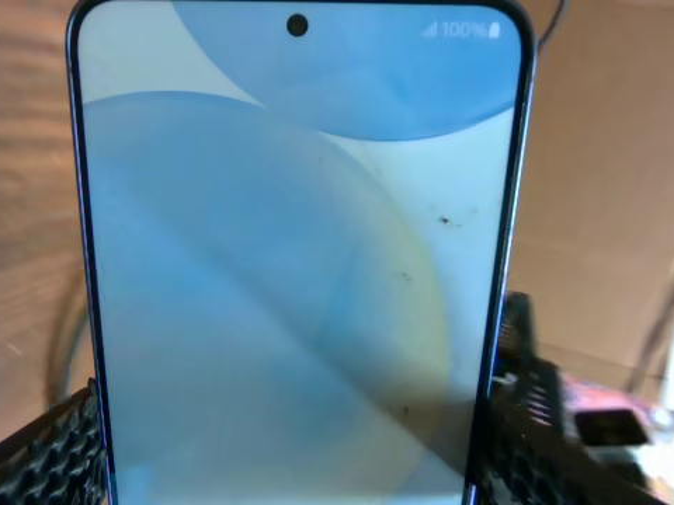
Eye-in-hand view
Q: Is it pixel 11,284 or pixel 458,68 that's closer to the camera? Tell me briefly.
A: I'd say pixel 458,68.
Q: Give an estimate of the distance between pixel 52,45 and the lit blue-white phone screen at 296,239. (in inches) Tell me briefly.
A: Around 4.9 in, point to point.
Q: depth from camera for pixel 52,45
(in inches) Tell me briefly.
A: 5.6 in, roughly.
Q: quick check: the lit blue-white phone screen at 296,239 or pixel 38,268 closer to cam? Tell me briefly.
A: Going with the lit blue-white phone screen at 296,239.
